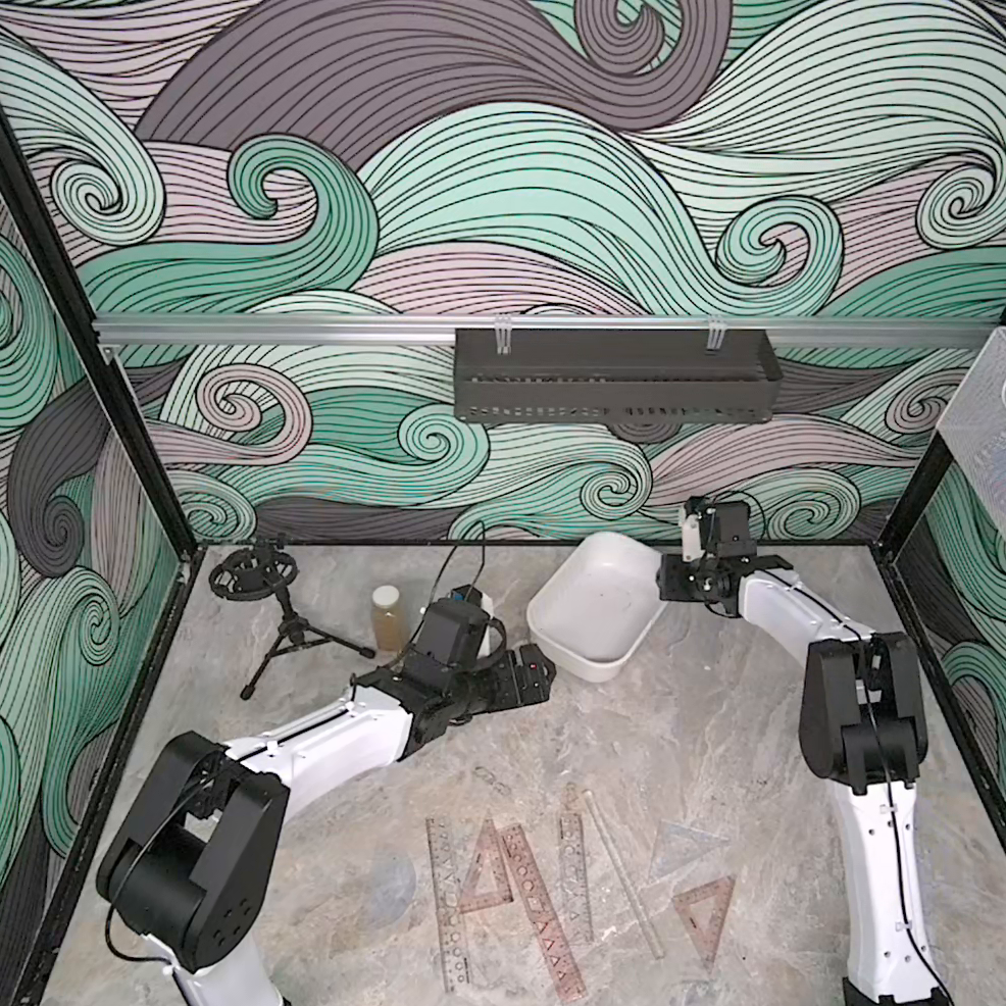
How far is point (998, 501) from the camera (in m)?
0.867
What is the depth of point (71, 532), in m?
0.964
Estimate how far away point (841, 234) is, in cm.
89.7
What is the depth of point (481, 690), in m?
0.793
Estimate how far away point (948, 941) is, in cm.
83.6
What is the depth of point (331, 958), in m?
0.824
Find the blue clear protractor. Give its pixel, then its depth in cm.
(392, 879), 88.3 cm
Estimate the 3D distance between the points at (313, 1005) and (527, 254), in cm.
89.8
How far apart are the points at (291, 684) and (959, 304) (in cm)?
103.7
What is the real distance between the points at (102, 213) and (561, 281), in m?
0.553
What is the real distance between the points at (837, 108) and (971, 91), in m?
0.133
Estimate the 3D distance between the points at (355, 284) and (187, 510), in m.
0.501
